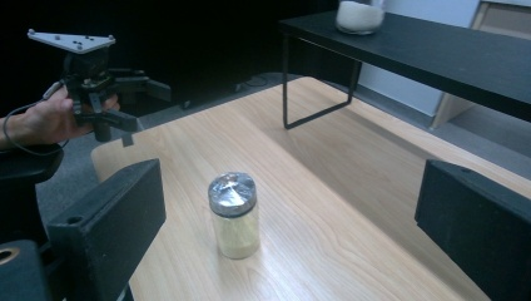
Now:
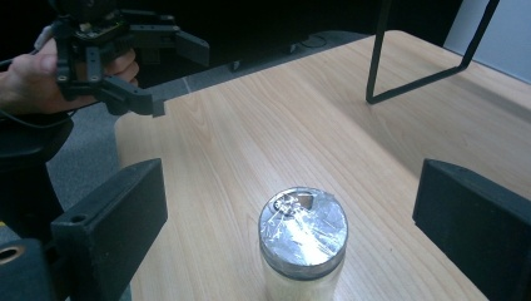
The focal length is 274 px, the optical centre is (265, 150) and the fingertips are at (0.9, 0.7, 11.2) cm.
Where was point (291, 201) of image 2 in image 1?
[226, 179]
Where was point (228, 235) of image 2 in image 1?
[189, 219]
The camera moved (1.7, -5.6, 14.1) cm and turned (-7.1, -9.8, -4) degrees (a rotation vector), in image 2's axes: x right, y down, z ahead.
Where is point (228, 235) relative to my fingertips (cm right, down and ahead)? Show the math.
Same point in image 1: (189, 219)
Lens distortion: small
Without the rotation = (189, 219) rotated by (7.1, 9.8, 4) degrees = (236, 179)
Parallax in y = 179 - 235 = -56 px
Pixels from centre = 179 - 150 = 29 px
Depth = (focal length * move down - pixels from centre * move ahead) / parallax = (274 * (-5.6) - 29 * 14.1) / (-56) = (-1534.4 - 408.9) / (-56) = -1943.3 / (-56) = 34.7 cm
Right of the camera = (x - centre x) * depth / focal length = (228 - 265) * 34.7 / 274 = -4.7 cm
Down from the camera = (y - centre y) * depth / focal length = (235 - 150) * 34.7 / 274 = 10.8 cm
From the fingertips = (right, down, depth) - fingertips = (-4.7, 10.8, 34.7) - (0.9, 0.7, 11.2) = (-5.6, 10.1, 23.5) cm
Would the fingertips close on that exact spot? no
